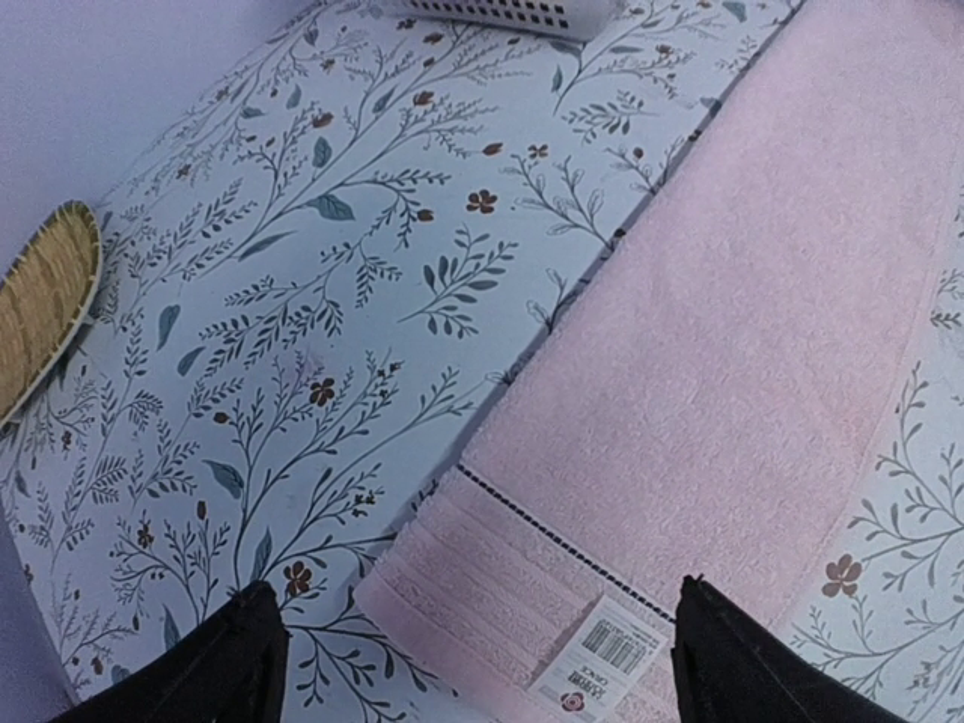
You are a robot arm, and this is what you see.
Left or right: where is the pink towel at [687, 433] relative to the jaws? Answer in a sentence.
I'm going with right.
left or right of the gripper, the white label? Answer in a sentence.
I'm going with right.
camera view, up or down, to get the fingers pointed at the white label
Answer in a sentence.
Go down to aim at the white label.
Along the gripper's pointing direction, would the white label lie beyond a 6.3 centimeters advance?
Nope.
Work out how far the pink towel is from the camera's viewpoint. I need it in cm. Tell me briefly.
Looks like 19.5 centimeters.
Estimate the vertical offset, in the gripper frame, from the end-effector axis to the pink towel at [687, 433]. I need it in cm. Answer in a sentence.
Move the gripper 2.6 centimeters down.
